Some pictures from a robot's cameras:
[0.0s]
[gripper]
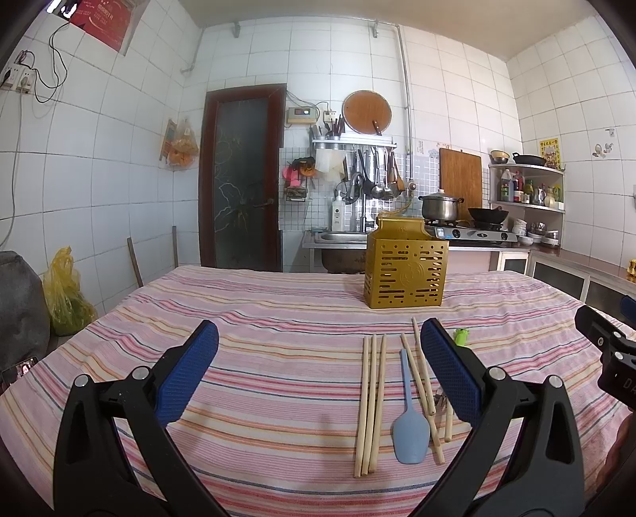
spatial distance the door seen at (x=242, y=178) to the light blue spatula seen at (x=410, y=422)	1.80 m
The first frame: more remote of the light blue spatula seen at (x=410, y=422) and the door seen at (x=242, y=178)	the door
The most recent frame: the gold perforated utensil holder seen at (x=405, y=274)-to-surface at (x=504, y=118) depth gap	1.16 m
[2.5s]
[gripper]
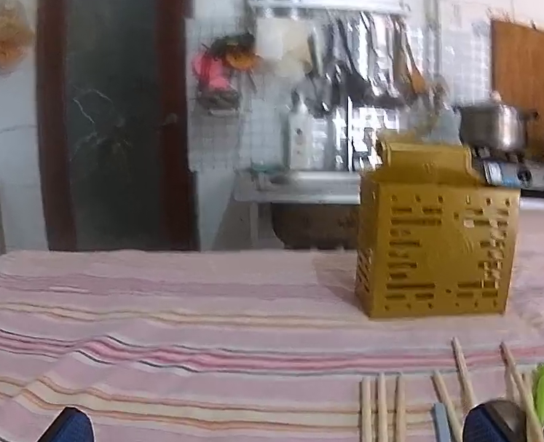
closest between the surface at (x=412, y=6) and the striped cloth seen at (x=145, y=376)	the striped cloth seen at (x=145, y=376)
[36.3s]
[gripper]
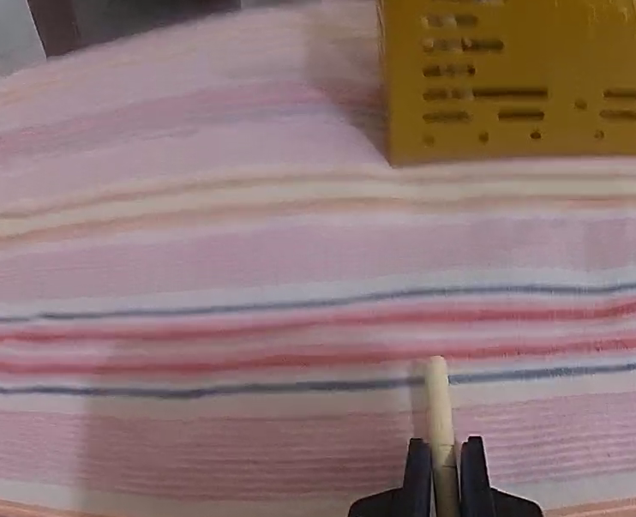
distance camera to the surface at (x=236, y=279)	0.18 m
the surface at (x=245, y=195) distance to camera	0.21 m
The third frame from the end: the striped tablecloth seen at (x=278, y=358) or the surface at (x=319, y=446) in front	the surface at (x=319, y=446)
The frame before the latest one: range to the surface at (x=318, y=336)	0.38 m
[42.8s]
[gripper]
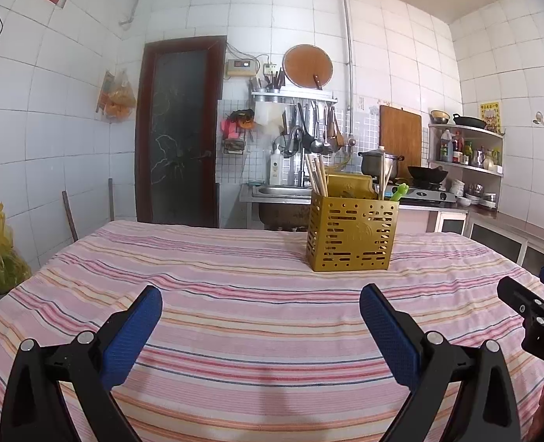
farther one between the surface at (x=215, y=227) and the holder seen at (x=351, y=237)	the surface at (x=215, y=227)
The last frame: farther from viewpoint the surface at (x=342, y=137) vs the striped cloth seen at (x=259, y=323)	the surface at (x=342, y=137)
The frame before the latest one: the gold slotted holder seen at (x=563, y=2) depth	0.16 m
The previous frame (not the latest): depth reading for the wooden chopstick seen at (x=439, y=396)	0.13 m
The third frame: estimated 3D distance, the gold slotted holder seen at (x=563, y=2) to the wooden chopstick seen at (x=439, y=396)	0.14 m
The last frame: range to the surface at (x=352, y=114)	1.57 m
